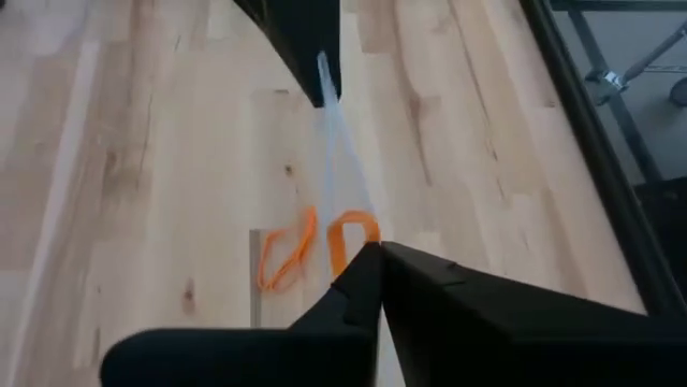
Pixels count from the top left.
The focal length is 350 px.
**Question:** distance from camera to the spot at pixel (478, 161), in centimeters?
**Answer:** 36.7 cm.

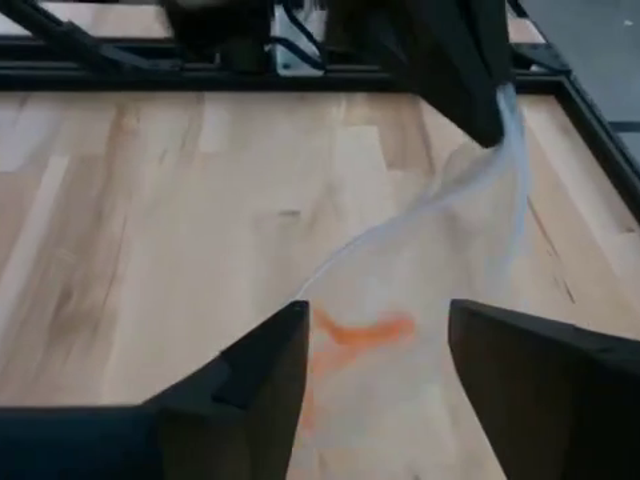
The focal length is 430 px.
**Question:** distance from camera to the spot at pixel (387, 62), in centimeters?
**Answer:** 16.4 cm.

